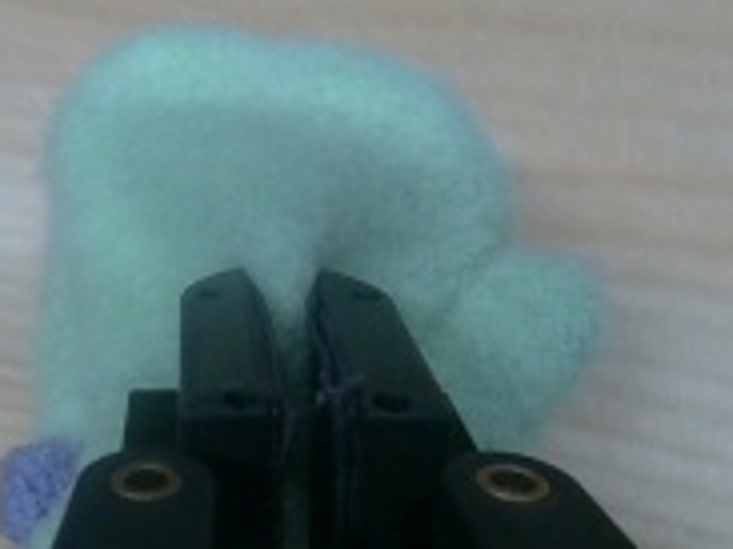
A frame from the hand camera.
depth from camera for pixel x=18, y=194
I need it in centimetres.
17.2 cm
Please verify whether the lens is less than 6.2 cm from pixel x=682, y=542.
no
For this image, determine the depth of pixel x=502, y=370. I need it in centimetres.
11.0 cm
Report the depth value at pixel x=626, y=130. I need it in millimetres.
178 mm
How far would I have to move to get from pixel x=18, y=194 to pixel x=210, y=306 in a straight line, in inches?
4.0 in
